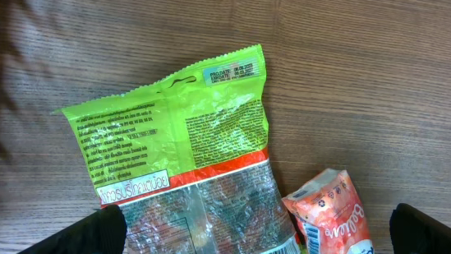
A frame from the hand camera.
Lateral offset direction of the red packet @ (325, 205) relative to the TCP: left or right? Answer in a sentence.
In the photo, the red packet @ (325, 205) is found to the right of the gripper.
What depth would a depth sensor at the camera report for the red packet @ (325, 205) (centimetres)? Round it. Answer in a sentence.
The depth of the red packet @ (325, 205) is 18 cm.
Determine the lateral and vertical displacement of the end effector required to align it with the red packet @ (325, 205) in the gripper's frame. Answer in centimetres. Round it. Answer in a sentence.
To line the gripper up with the red packet @ (325, 205) in its own frame, it should move 5 cm right and 6 cm down.
